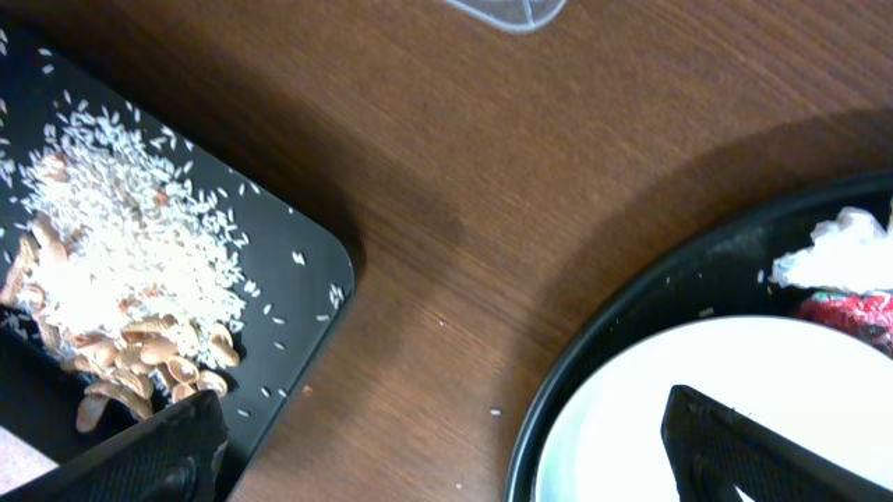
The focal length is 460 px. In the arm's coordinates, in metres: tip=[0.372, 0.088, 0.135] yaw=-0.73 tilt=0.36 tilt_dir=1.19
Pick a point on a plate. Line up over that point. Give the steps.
Plate: at (786, 370)
Where the gripper would land: (479, 284)
Gap right in the image ≈ 0.149 m
Gap up in the image ≈ -0.036 m
Image right, in the arm's axes = (cos(yaw), sin(yaw)) = (cos(-0.73), sin(-0.73)) = (0.745, -0.667)
Image up, in the arm's axes = (-sin(yaw), cos(yaw)) = (0.667, 0.745)
Move = gap right × image right + gap up × image up = 0.149 × (0.745, -0.667) + (-0.036) × (0.667, 0.745) = (0.087, -0.126) m
New position = tip + move = (0.372, 0.088) + (0.087, -0.126) = (0.459, -0.038) m
Distance to move = √(0.087² + (-0.126)²) = 0.153 m
Lined up already (within 0.02 m)? 0.153 ≥ 0.02, so no
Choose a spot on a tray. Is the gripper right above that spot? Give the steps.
Tray: at (48, 85)
Where the gripper would land: (479, 284)
Gap right in the image ≈ -0.235 m
Gap up in the image ≈ 0.102 m
Image right, in the arm's axes = (cos(yaw), sin(yaw)) = (cos(-0.73), sin(-0.73)) = (0.745, -0.667)
Image up, in the arm's axes = (-sin(yaw), cos(yaw)) = (0.667, 0.745)
Move = gap right × image right + gap up × image up = -0.235 × (0.745, -0.667) + 0.102 × (0.667, 0.745) = (-0.107, 0.233) m
New position = tip + move = (0.372, 0.088) + (-0.107, 0.233) = (0.265, 0.321) m
Distance to move = √((-0.107)² + 0.233²) = 0.256 m
Lined up (within 0.02 m)? 0.256 ≥ 0.02, so no
